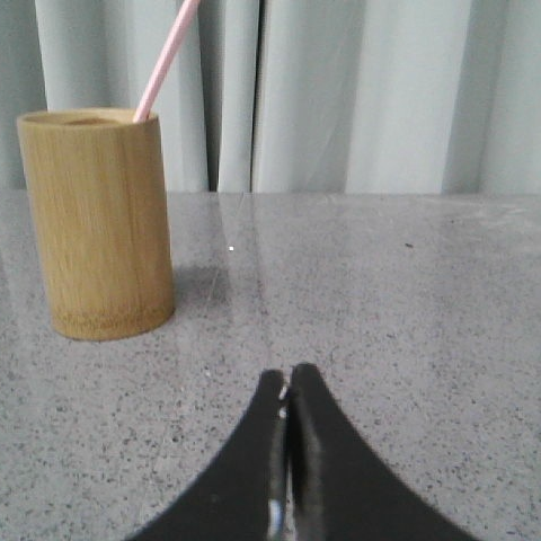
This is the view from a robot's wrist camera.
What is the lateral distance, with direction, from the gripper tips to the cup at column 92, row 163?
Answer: 108 mm to the left
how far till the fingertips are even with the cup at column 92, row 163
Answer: roughly 199 mm
